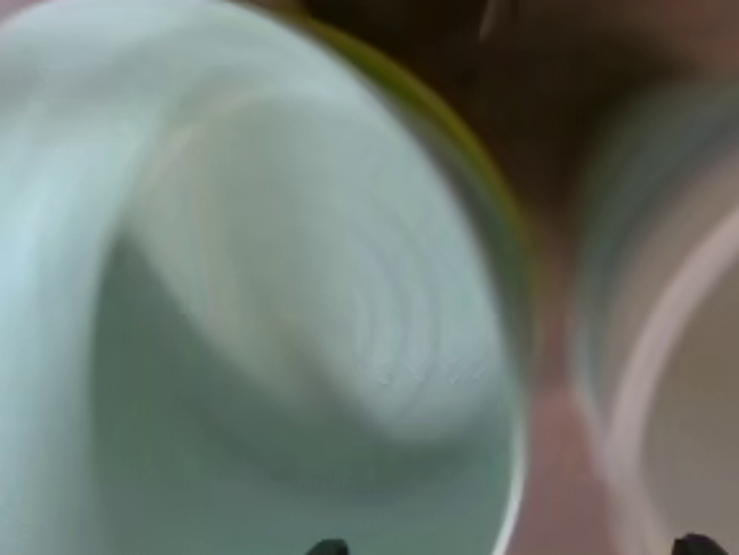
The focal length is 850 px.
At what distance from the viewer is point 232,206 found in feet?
0.648

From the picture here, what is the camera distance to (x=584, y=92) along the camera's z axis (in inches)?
7.82

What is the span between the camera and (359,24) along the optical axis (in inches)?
7.79

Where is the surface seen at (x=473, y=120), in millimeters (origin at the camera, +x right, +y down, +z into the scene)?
(25, -38, 203)

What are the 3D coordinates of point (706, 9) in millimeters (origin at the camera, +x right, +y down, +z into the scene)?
(80, -64, 191)

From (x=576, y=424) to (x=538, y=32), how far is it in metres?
0.105

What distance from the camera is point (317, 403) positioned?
0.204 meters

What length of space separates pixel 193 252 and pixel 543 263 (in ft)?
0.276

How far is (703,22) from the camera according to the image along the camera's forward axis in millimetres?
192

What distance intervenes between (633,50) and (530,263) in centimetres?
5.8

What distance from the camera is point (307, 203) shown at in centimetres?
19.6

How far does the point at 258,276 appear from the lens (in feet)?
0.661

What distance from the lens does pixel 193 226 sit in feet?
0.652

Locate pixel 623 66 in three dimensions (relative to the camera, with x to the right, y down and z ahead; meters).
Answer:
(0.061, -0.051, 0.196)

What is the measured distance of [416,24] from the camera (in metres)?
0.197
